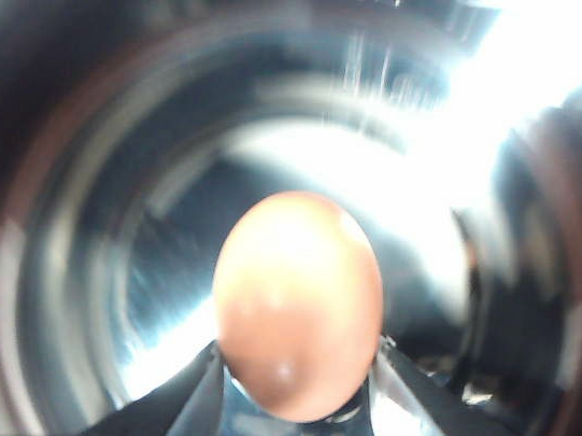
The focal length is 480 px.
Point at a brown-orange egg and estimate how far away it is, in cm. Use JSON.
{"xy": [297, 290], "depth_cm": 10.1}
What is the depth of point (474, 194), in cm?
15.8
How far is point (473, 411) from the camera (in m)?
0.081
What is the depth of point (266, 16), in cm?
14.1
